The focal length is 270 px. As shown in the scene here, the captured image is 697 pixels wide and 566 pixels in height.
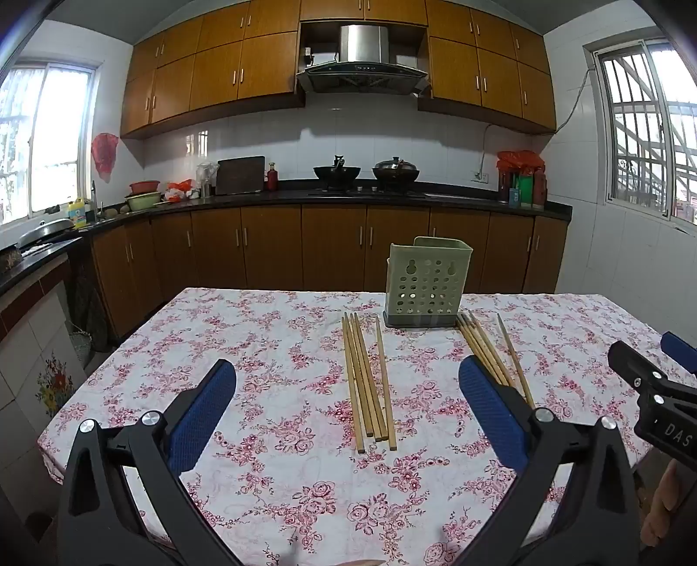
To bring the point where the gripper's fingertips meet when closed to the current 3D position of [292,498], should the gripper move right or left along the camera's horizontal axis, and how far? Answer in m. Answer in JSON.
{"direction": "left", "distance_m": 0.048}

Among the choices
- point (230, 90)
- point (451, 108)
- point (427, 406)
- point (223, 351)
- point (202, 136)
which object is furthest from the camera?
point (202, 136)

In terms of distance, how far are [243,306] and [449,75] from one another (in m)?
1.950

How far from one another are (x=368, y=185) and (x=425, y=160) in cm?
51.3

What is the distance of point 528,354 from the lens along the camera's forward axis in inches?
14.23

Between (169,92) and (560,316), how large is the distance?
2.616 m

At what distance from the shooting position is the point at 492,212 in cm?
152.6

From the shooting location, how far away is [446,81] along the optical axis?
138.3 cm

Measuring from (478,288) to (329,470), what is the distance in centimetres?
177.6

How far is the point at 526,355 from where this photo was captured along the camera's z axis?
1.173ft

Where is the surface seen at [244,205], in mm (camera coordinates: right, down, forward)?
(-633, -474, 1521)

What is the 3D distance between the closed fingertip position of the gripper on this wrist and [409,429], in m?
0.186

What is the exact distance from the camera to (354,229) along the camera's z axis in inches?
62.18

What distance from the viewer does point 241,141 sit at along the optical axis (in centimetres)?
188.6

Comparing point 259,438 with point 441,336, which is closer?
point 259,438

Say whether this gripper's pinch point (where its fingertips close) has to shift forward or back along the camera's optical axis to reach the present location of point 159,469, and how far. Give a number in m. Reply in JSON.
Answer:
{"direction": "back", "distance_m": 0.087}

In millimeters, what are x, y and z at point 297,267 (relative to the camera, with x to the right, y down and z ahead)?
(-315, -96, 1663)

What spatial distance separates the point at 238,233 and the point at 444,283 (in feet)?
4.817

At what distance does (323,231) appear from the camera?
5.196ft

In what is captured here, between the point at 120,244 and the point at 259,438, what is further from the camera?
the point at 120,244

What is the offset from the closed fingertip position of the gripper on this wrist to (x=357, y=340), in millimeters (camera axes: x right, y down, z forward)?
(16, 55, 285)

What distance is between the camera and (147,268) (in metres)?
1.544

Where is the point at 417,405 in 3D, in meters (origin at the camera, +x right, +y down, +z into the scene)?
(0.082, 0.145, 0.285)

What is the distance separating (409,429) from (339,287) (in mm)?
1471

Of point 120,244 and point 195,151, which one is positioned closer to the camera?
point 120,244

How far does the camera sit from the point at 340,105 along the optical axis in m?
1.791

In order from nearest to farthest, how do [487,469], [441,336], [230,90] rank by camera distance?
[487,469] < [441,336] < [230,90]
